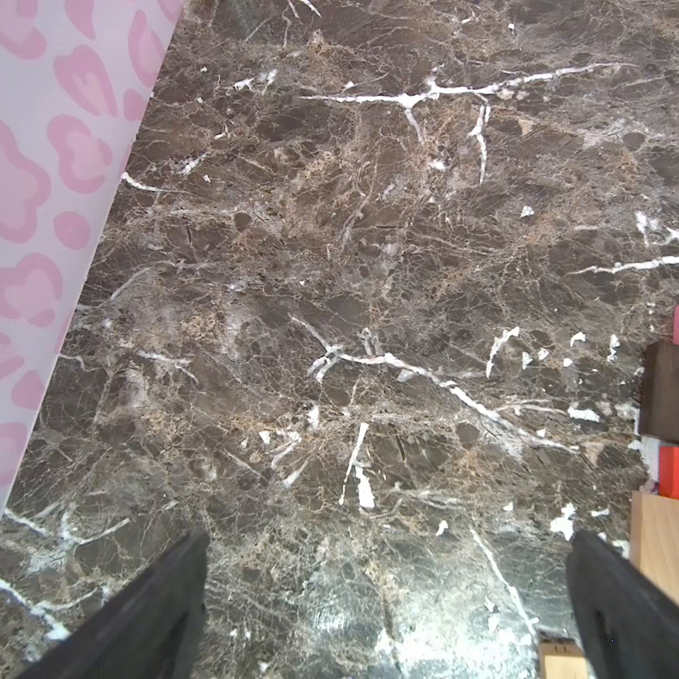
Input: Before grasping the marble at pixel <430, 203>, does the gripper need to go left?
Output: No.
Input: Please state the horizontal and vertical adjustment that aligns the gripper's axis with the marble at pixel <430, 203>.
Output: Right by 36 millimeters; up by 39 millimeters.
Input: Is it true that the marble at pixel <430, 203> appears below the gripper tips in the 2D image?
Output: No.
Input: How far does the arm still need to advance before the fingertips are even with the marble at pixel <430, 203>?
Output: Around 266 millimeters.
